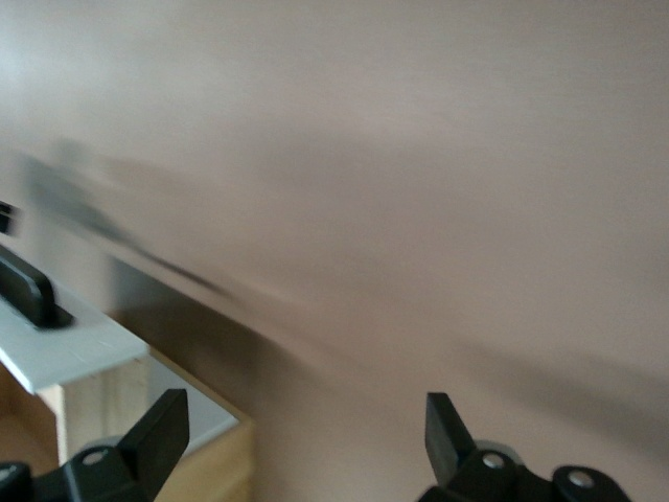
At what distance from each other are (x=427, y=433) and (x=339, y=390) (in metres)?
0.21

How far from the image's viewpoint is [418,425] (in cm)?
30.6

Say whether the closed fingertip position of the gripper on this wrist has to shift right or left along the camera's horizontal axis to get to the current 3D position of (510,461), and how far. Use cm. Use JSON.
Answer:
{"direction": "right", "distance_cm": 5.6}

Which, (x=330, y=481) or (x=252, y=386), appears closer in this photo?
(x=330, y=481)

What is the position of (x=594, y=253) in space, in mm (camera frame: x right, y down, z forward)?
(139, 0, 218)

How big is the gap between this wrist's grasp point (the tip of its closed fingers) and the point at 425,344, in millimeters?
147

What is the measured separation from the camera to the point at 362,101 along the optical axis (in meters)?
0.29

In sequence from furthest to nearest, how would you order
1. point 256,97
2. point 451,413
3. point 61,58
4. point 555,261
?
point 61,58
point 256,97
point 555,261
point 451,413

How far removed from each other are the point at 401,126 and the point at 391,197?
0.05 m

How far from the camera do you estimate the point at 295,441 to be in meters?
0.40

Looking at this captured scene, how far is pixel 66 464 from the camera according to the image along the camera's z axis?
4.06 inches

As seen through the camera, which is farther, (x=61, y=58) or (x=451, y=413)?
(x=61, y=58)

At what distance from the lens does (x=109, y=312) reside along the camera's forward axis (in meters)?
0.62

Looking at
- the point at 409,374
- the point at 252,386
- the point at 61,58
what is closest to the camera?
the point at 409,374

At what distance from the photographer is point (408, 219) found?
0.28 metres

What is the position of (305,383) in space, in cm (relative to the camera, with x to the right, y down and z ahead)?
(-2.9, 12.1, 37.5)

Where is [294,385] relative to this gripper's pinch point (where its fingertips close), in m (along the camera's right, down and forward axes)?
(-0.030, 0.067, 0.222)

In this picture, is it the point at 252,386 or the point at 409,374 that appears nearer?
the point at 409,374

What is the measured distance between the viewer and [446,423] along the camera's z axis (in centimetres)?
12.4

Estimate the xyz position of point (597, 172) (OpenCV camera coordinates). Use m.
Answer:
(0.136, -0.042, 0.210)

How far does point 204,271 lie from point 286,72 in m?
0.23

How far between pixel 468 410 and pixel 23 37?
2.747 feet

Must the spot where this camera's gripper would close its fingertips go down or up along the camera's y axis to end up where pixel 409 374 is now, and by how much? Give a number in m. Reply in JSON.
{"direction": "down", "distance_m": 0.032}

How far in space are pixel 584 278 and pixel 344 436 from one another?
0.24 metres

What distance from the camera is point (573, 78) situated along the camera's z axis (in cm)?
21.0

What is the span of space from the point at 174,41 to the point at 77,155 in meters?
0.30

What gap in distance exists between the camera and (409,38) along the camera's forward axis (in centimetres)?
26.0
